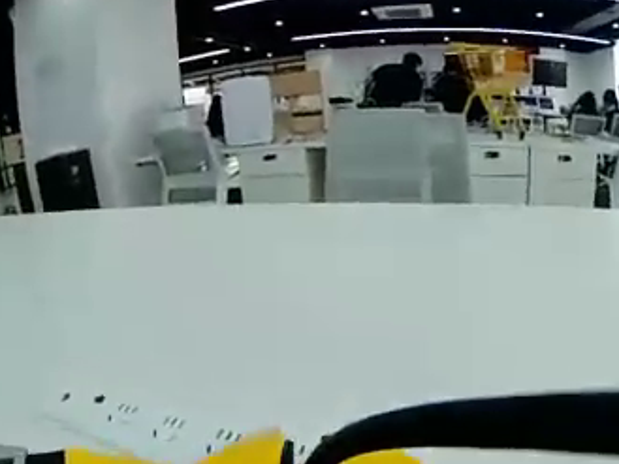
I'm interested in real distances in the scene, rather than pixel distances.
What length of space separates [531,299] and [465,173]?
0.846 metres

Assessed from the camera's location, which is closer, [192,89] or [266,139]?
[266,139]

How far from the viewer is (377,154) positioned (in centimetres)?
121.3

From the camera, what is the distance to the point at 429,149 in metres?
1.160

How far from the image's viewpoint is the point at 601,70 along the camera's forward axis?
4.655 m

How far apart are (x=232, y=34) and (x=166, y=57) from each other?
246.5 centimetres

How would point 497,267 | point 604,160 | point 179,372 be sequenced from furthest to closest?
point 604,160 > point 497,267 > point 179,372

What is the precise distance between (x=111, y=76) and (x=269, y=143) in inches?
51.30

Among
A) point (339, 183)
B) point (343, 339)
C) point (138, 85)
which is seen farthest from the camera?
point (138, 85)

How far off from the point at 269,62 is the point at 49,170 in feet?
12.207

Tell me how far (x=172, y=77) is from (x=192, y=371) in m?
3.266

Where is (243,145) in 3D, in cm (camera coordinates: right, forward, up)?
(-38.1, 225.2, 50.4)

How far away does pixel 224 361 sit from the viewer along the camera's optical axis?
31.1 cm

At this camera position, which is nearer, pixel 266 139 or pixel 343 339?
pixel 343 339

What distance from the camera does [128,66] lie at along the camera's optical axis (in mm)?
2536

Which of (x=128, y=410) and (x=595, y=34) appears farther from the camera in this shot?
(x=595, y=34)

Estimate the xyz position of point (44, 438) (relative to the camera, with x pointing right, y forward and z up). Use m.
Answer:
(-0.192, 0.211, -0.149)

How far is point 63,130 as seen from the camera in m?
2.440

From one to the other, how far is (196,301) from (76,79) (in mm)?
2676

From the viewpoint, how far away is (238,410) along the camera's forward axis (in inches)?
9.97

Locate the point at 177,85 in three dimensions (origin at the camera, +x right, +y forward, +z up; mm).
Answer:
(-1130, 3130, 1272)

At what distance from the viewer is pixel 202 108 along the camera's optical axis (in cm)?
253.3

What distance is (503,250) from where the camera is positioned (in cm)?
49.1
